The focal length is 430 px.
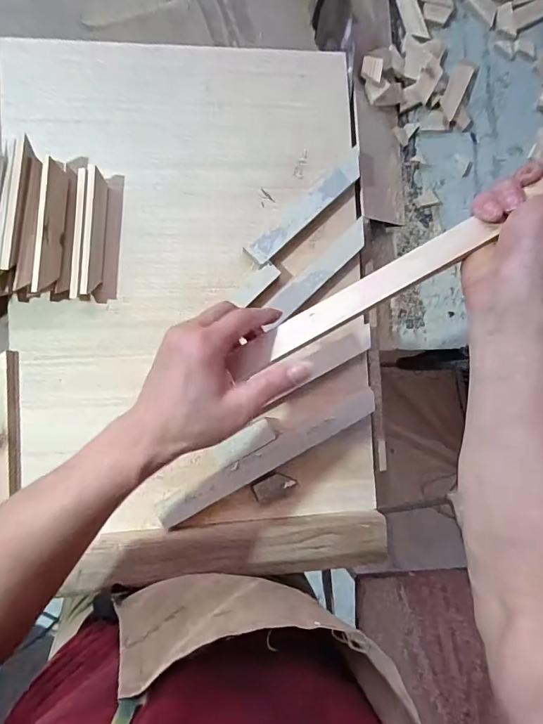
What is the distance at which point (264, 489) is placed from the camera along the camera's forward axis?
0.502m

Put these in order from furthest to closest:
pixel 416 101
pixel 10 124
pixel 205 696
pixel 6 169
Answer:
pixel 416 101 → pixel 10 124 → pixel 6 169 → pixel 205 696

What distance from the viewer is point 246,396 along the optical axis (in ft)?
1.049

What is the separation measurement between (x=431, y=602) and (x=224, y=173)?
2.359 feet

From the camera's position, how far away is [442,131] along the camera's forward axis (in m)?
0.641

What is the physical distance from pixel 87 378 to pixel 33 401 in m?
0.063

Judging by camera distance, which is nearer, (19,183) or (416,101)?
(19,183)

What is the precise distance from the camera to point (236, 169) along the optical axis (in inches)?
21.70

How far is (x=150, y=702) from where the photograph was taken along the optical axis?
237 millimetres

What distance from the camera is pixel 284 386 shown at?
31.9cm

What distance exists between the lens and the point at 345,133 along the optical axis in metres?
0.574

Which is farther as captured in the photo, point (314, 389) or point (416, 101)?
point (416, 101)

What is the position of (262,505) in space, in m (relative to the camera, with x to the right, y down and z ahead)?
(-0.011, 0.169, 0.503)

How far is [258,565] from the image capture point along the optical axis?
477 mm

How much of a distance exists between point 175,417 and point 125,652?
6.24 inches

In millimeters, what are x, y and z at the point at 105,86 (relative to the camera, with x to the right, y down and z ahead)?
(-203, -336, 519)

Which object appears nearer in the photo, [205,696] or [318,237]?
[205,696]

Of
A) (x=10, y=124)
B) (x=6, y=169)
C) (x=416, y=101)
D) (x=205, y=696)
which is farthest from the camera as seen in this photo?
(x=416, y=101)

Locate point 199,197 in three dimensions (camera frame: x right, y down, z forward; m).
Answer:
(-0.091, -0.208, 0.539)

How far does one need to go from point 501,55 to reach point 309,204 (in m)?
0.457

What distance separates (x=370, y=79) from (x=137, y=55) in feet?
1.003

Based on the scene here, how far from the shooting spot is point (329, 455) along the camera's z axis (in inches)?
20.52

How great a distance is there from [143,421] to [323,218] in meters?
0.371
